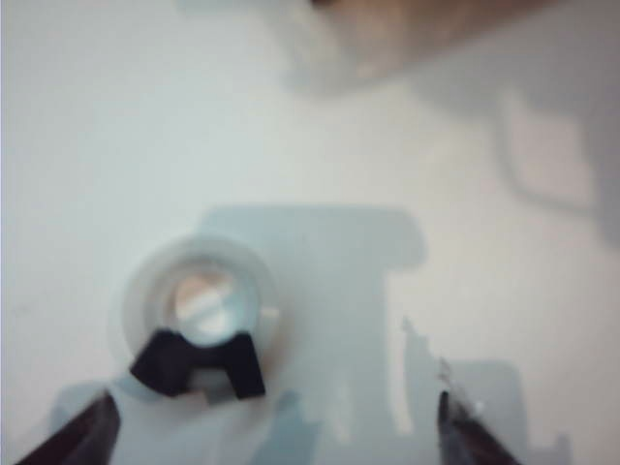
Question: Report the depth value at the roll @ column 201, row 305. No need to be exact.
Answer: Approximately 15 cm

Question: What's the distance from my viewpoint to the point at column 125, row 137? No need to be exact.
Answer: Approximately 17 cm

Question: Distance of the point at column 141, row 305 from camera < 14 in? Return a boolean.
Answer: True

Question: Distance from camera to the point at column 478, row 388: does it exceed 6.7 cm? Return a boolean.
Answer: True

